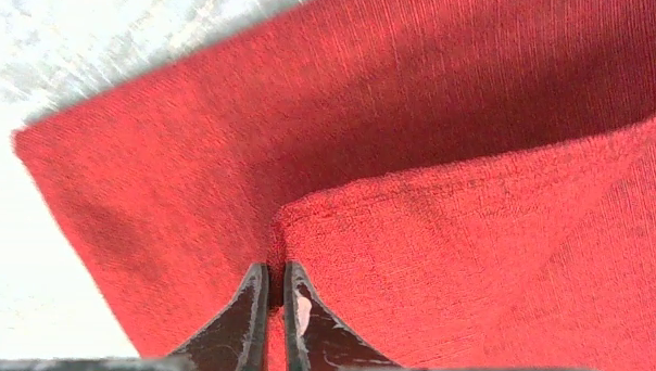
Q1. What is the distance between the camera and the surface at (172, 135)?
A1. About 17.7 cm.

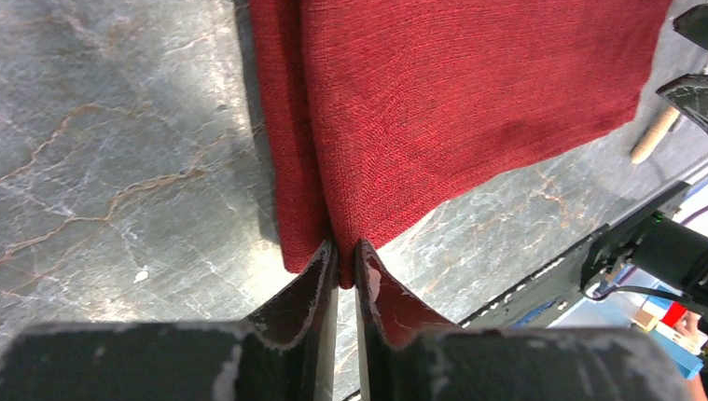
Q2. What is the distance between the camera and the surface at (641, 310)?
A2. About 78.4 cm.

